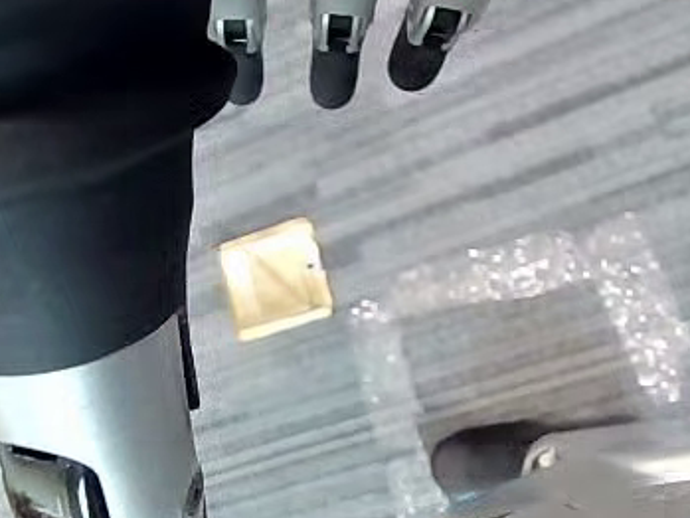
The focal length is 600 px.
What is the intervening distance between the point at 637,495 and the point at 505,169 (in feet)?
1.592

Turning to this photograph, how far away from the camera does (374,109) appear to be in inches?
26.76

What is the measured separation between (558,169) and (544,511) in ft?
1.654

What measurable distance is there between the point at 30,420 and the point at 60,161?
0.032 m

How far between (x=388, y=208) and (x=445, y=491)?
0.925 ft

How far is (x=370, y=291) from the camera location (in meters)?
0.640

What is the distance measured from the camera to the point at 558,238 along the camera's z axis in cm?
62.4

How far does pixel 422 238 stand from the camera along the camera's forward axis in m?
0.643

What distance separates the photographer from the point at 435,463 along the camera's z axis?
594 millimetres

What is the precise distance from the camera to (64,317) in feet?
0.185

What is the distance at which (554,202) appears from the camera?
63.1 cm

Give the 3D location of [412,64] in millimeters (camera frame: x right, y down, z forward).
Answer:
(21, -62, 194)

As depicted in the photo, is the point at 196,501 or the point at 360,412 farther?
the point at 360,412

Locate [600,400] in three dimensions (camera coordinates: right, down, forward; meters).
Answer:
(0.225, 0.126, 0.594)

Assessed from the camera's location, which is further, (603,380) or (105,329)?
(603,380)

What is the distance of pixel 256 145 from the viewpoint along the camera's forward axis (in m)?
0.695

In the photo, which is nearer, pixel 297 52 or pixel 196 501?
pixel 196 501

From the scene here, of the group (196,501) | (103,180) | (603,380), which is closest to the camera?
(103,180)

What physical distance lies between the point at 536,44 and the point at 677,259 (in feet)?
0.830

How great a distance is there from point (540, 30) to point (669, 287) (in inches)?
11.26

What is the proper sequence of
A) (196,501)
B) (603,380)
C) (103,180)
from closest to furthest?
(103,180)
(196,501)
(603,380)

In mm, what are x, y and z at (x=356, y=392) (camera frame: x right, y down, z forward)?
(10, 134, 623)

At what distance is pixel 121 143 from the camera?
0.050m
